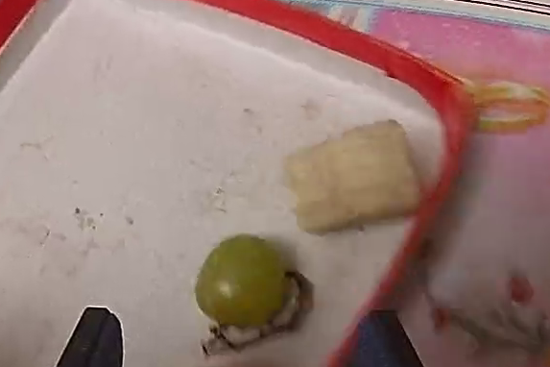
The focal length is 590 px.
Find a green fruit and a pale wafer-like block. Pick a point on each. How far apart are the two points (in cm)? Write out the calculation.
Green fruit: pixel (244, 279), depth ≈ 16.4 cm
Pale wafer-like block: pixel (350, 179), depth ≈ 16.3 cm
Gap in the image plane ≈ 4.1 cm
Depth gap = 16.4 - 16.3 = 0.1 cm
Straight-line distance = √(gap in the image plane² + depth gap²) = √(4.1² + 0.1²) = 4.1 cm
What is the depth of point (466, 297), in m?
0.163
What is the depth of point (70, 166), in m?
0.228
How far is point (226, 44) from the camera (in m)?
0.227
